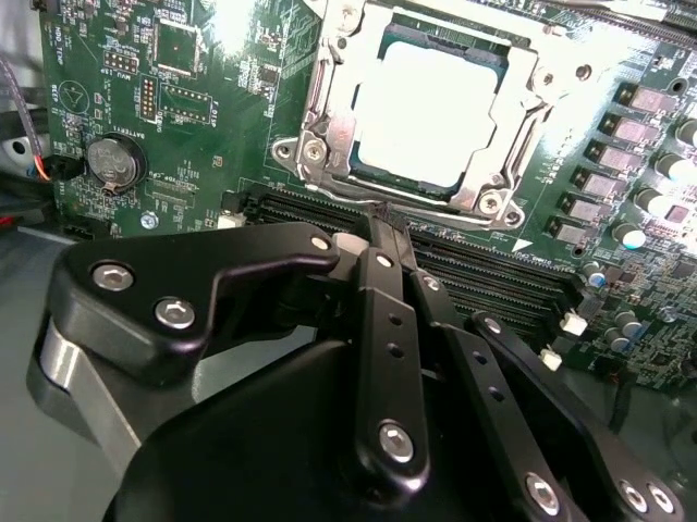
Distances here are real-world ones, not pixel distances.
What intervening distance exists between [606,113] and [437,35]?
66mm

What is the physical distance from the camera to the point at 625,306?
18.7cm

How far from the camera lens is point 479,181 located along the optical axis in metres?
0.16

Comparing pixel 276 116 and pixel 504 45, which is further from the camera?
pixel 276 116

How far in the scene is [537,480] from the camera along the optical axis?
0.221 ft

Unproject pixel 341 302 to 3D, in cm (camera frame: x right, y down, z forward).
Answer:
(-0.2, 1.2, 11.2)

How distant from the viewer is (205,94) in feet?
0.53

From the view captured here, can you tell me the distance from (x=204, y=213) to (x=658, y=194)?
0.18 m

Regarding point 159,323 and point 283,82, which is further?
point 283,82

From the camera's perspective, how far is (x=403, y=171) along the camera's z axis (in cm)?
16.0

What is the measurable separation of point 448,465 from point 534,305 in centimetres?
13.3

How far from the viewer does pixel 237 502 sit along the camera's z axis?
53mm

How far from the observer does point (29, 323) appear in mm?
149

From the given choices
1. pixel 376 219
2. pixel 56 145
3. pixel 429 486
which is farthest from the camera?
pixel 56 145

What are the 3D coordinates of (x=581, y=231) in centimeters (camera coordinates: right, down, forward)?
(9.0, -1.1, 16.5)

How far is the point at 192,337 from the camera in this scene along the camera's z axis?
0.227 feet

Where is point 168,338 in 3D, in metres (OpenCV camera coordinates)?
(-0.028, 0.012, 0.067)

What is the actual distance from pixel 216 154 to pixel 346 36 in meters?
0.07

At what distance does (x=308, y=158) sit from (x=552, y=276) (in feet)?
0.37

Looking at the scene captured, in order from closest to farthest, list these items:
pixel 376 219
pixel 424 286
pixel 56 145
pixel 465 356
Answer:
pixel 465 356 < pixel 424 286 < pixel 376 219 < pixel 56 145

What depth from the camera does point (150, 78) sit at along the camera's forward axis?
0.16 m

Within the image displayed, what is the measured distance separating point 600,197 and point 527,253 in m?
0.04

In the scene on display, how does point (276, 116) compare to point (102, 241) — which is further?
point (276, 116)
